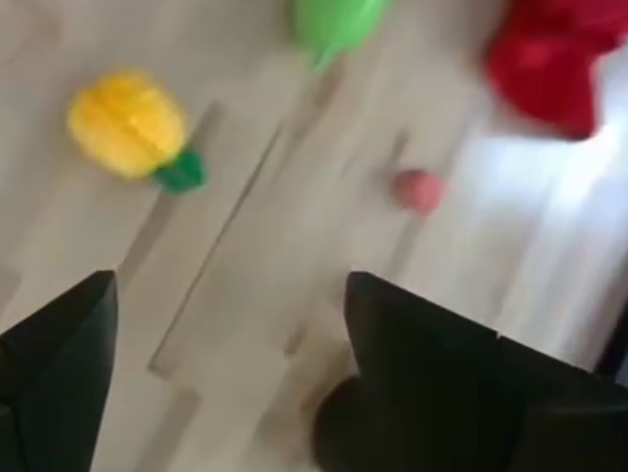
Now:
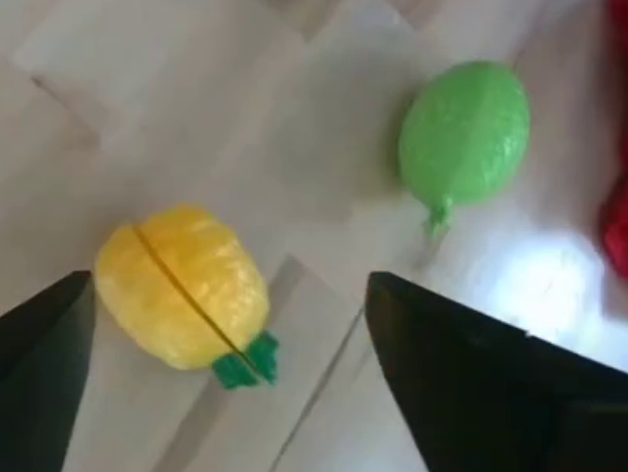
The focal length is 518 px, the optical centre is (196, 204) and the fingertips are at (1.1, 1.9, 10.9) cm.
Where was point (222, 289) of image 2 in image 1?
[149, 120]
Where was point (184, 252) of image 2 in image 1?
[122, 99]
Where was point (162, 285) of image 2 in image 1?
[108, 122]
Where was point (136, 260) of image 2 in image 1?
[91, 109]
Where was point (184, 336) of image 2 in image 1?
[128, 154]
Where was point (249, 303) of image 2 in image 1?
[169, 127]
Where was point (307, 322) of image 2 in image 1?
[232, 144]
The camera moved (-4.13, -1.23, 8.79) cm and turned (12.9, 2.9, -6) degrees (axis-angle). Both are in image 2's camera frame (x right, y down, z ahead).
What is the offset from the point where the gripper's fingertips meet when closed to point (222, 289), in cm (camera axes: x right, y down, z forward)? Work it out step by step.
Same point in image 1: (149, 120)
Lens distortion: small
Corrected for the turn = (149, 120) rotated by (-12.9, -2.9, 6) degrees = (126, 231)
Disparity in x = 126 - 222 = -96 px
Pixels from centre = 126 - 196 = -70 px
Depth = (focal length * move right - pixels from centre * move ahead) / disparity = (518 * (-4.13) - (-70) * 8.79) / (-96) = (-2139.34 - (-615.3)) / (-96) = -1524.04 / (-96) = 15.9 cm
Right of the camera = (x - centre x) * depth / focal length = (222 - 196) * 15.9 / 518 = 0.8 cm
Down from the camera = (y - centre y) * depth / focal length = (289 - 204) * 15.9 / 518 = 2.6 cm
Offset = (right, down, depth) - fingertips = (0.8, 2.6, 15.9) - (1.1, 1.9, 10.9) = (-0.3, 0.7, 5.0) cm
Would the fingertips close on that exact spot? no
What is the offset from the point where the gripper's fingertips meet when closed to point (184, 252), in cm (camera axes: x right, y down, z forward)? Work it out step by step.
Same point in image 1: (122, 99)
Lens distortion: small
Corrected for the turn = (122, 99) rotated by (-12.9, -2.9, 6) degrees = (102, 208)
Disparity in x = 102 - 184 = -82 px
Pixels from centre = 102 - 196 = -94 px
Depth = (focal length * move right - pixels from centre * move ahead) / disparity = (518 * (-4.13) - (-94) * 8.79) / (-82) = (-2139.34 - (-826.26)) / (-82) = -1313.08 / (-82) = 16.0 cm
Right of the camera = (x - centre x) * depth / focal length = (184 - 196) * 16.0 / 518 = -0.4 cm
Down from the camera = (y - centre y) * depth / focal length = (252 - 204) * 16.0 / 518 = 1.5 cm
Offset = (right, down, depth) - fingertips = (-0.4, 1.5, 16.0) - (1.1, 1.9, 10.9) = (-1.5, -0.4, 5.1) cm
Would the fingertips close on that exact spot? no
